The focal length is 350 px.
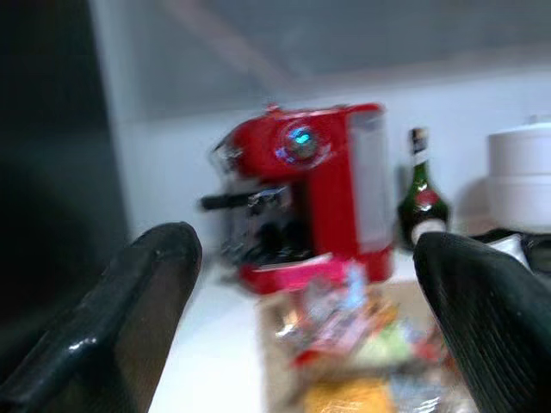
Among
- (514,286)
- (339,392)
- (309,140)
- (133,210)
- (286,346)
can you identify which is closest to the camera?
(514,286)

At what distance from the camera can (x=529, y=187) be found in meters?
0.518

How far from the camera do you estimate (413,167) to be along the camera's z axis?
2.152 feet

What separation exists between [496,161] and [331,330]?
1.596ft

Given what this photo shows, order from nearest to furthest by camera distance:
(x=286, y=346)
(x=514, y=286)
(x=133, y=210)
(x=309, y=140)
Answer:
(x=514, y=286) → (x=286, y=346) → (x=309, y=140) → (x=133, y=210)

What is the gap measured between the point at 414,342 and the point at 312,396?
3.29 inches

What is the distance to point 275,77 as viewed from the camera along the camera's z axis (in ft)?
2.470

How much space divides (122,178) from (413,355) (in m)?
0.667

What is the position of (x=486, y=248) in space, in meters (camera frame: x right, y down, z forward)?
(0.047, 0.010, 0.077)

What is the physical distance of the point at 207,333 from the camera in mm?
431

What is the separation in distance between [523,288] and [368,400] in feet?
0.682

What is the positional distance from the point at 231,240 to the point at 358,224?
0.689ft

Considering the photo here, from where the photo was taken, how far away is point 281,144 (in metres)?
0.506

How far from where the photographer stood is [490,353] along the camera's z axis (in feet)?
0.215

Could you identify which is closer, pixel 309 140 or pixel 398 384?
pixel 398 384

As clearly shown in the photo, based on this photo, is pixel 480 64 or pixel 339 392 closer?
pixel 339 392

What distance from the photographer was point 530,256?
1.602 ft

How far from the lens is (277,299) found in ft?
1.660

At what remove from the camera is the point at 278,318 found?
17.46 inches

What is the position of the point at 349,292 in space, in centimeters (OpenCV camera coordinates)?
(6.2, 7.4, 29.7)

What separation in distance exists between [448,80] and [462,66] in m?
0.048

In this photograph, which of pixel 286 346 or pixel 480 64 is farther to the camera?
pixel 480 64

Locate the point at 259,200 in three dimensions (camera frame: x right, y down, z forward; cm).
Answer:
(-2.8, -0.8, 55.3)
